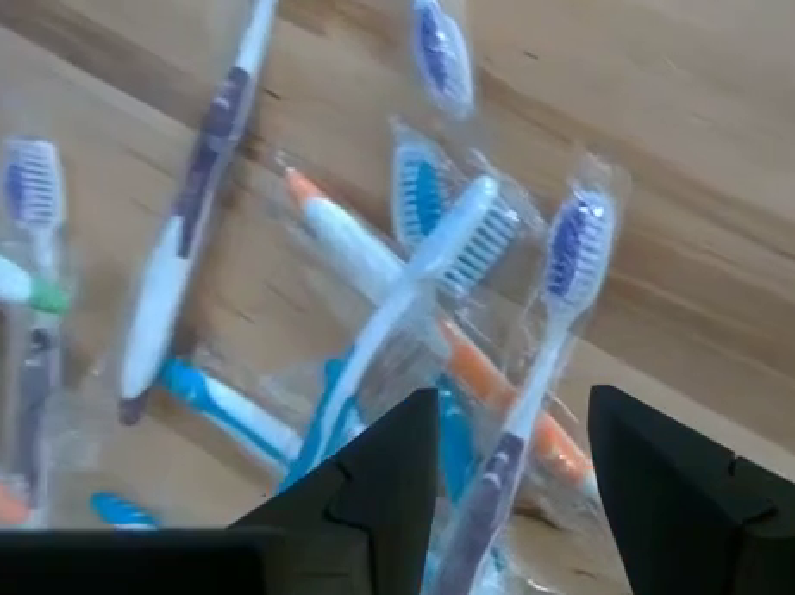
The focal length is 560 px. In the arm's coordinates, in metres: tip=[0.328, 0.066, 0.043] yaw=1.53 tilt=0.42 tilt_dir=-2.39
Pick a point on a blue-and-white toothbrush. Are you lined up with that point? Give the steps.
Blue-and-white toothbrush: pixel (442, 54)
Going straight down, the gripper lands at: (554, 373)
Error right in the picture ≈ -0.035 m
Error up in the picture ≈ 0.087 m
Picture right, in the arm's axes = (cos(yaw), sin(yaw)) = (cos(1.53), sin(1.53)) = (0.041, 0.999)
Picture up, in the arm's axes = (-sin(yaw), cos(yaw)) = (-0.999, 0.041)
Move = error right × picture right + error up × picture up = -0.035 × (0.041, 0.999) + 0.087 × (-0.999, 0.041) = (-0.088, -0.031) m
Goal = tip + move = (0.328, 0.066) + (-0.088, -0.031) = (0.240, 0.035) m
Length of the move = √((-0.088)² + (-0.031)²) = 0.093 m
Lined up (within 0.02 m)? 0.093 ≥ 0.02, so no
